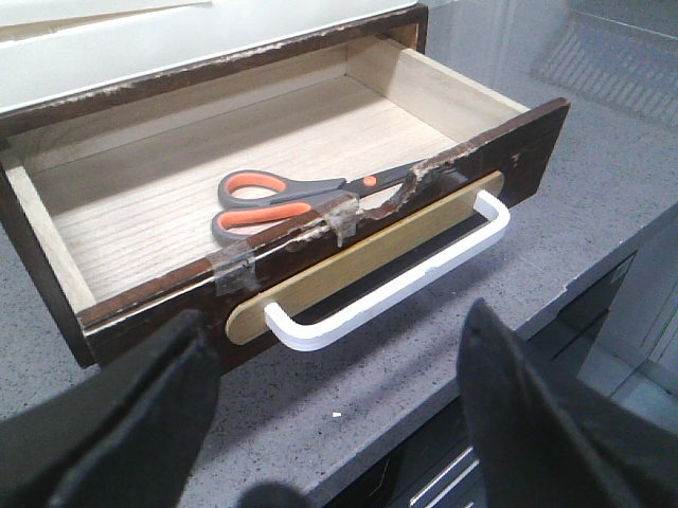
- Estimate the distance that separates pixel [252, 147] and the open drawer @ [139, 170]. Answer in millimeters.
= 87
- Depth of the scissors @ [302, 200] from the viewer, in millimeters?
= 355
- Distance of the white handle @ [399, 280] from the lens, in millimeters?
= 270
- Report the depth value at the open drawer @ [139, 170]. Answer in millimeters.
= 387
